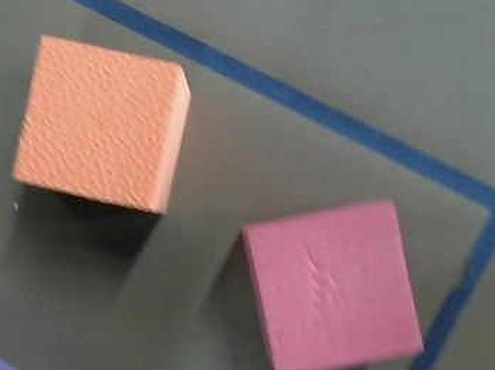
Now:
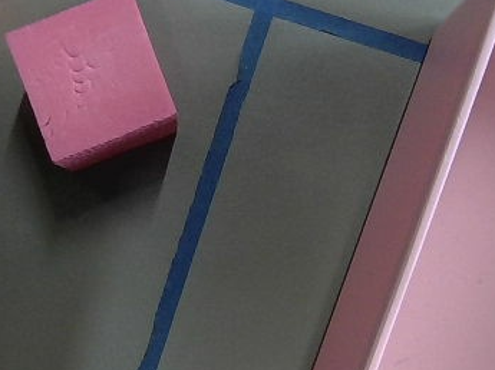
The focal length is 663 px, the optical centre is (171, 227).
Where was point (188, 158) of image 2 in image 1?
[392, 357]
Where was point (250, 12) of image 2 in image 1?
[486, 212]
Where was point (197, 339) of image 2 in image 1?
out of view
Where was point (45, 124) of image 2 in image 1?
[274, 332]
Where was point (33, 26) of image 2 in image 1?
[279, 225]
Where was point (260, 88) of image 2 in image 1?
[484, 296]
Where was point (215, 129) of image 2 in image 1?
[427, 332]
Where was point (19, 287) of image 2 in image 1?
out of view
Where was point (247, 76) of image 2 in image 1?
[472, 281]
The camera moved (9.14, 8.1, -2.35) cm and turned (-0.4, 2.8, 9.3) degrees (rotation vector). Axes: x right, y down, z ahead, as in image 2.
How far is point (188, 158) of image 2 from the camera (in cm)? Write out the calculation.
In image 1: (392, 357)
Lens distortion: small
Without the rotation = (392, 357) rotated by (0.4, -2.8, -9.3) degrees = (374, 316)
Shift in x = 374 - 188 = 186 px
Pixels from centre = 374 - 171 = 203 px
Depth = (focal length * move right - pixels from centre * move ahead) / shift = (663 * 9.14 - 203 * (-2.35)) / 186 = (6059.82 - (-477.05)) / 186 = 6536.87 / 186 = 35.1 cm
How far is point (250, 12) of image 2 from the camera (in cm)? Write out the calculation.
In image 1: (486, 212)
Lens distortion: small
Without the rotation = (486, 212) rotated by (0.4, -2.8, -9.3) degrees = (441, 161)
Shift in x = 441 - 250 = 191 px
Pixels from centre = 441 - 171 = 270 px
Depth = (focal length * move right - pixels from centre * move ahead) / shift = (663 * 9.14 - 270 * (-2.35)) / 191 = (6059.82 - (-634.5)) / 191 = 6694.32 / 191 = 35.0 cm
